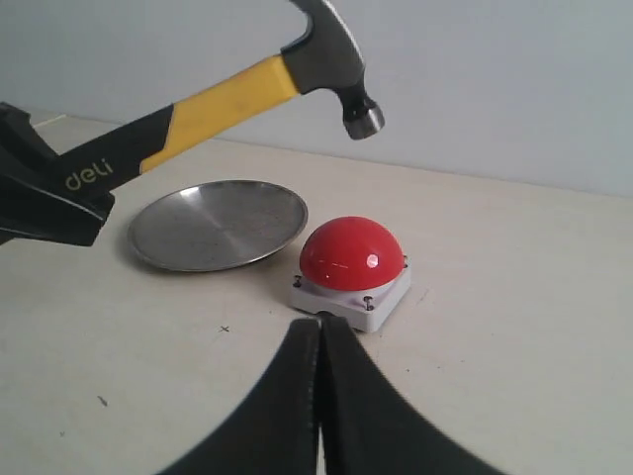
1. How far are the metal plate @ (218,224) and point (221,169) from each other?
roughly 6.9 in
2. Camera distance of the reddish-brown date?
This photo doesn't show any reddish-brown date.
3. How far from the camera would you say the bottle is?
I don't see the bottle anywhere in the frame.
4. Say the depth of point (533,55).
I'd estimate 22.8 in.
